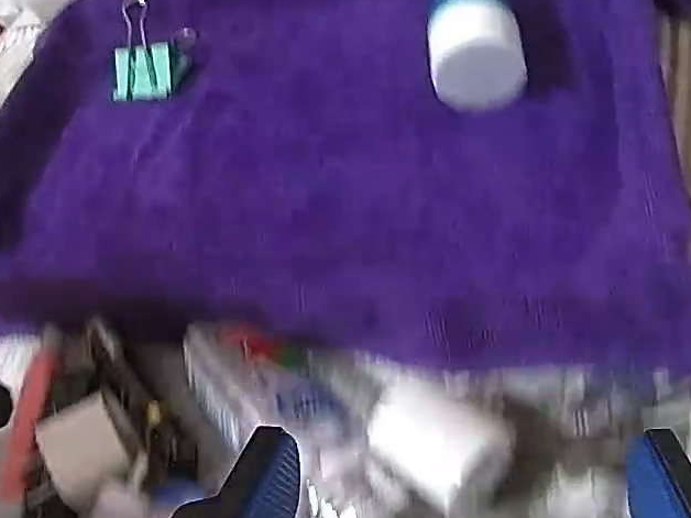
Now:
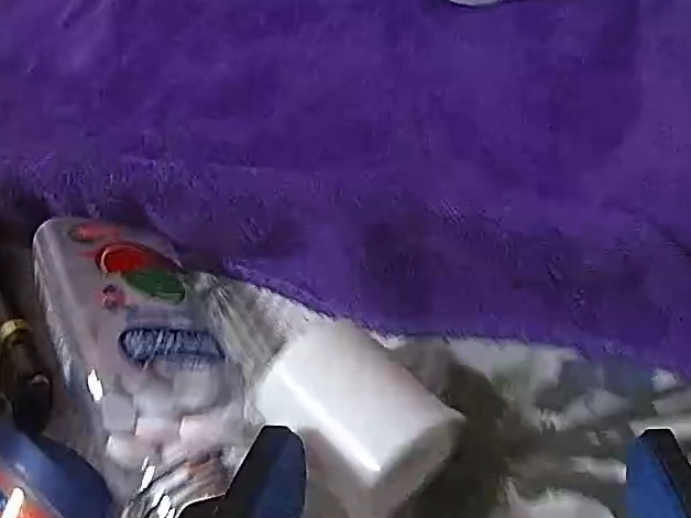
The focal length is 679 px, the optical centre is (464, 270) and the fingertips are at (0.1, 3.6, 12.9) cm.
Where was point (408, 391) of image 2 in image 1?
[473, 417]
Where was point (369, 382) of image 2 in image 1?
[442, 413]
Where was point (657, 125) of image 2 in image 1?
[635, 200]
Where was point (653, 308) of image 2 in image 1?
[645, 336]
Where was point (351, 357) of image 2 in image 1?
[427, 397]
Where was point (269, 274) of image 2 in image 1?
[358, 343]
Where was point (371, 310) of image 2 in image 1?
[437, 361]
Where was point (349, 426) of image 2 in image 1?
[432, 448]
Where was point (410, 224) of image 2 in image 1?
[458, 298]
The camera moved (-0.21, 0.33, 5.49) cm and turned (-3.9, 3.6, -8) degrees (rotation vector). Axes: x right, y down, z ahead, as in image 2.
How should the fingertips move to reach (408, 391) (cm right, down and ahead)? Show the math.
In image 1: (473, 417)
Lens distortion: small
Corrected for the turn = (473, 417) rotated by (3.9, -3.6, 8) degrees = (413, 366)
Disparity in y = 366 − 391 = -25 px
Pixels from centre = 366 − 270 = 96 px
Depth = (focal length × move down − pixels from centre × move ahead) ÷ disparity = (679 × 0.33 − 96 × 5.49) ÷ (-25) = (224.07 − 527.04) ÷ (-25) = -302.97 ÷ (-25) = 12.1 cm
Right of the camera = (x − centre x) × depth ÷ focal length = (408 − 464) × 12.1 ÷ 679 = -1.0 cm
Down from the camera = (y − centre y) × depth ÷ focal length = (391 − 270) × 12.1 ÷ 679 = 2.2 cm
Offset = (right, down, depth) − fingertips = (-1.0, 2.2, 12.1) − (0.1, 3.6, 12.9) = (-1.1, -1.4, -0.8) cm
Between the fingers? maybe
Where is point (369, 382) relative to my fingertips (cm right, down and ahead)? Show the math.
In image 1: (442, 413)
Lens distortion: small
Corrected for the turn = (442, 413) rotated by (3.9, -3.6, 8) degrees = (383, 359)
Disparity in y = 359 − 382 = -23 px
Pixels from centre = 359 − 270 = 89 px
Depth = (focal length × move down − pixels from centre × move ahead) ÷ disparity = (679 × 0.33 − 89 × 5.49) ÷ (-23) = (224.07 − 488.61) ÷ (-23) = -264.54 ÷ (-23) = 11.5 cm
Right of the camera = (x − centre x) × depth ÷ focal length = (369 − 464) × 11.5 ÷ 679 = -1.6 cm
Down from the camera = (y − centre y) × depth ÷ focal length = (382 − 270) × 11.5 ÷ 679 = 1.9 cm
Offset = (right, down, depth) − fingertips = (-1.6, 1.9, 11.5) − (0.1, 3.6, 12.9) = (-1.7, -1.7, -1.4) cm
Between the fingers? no
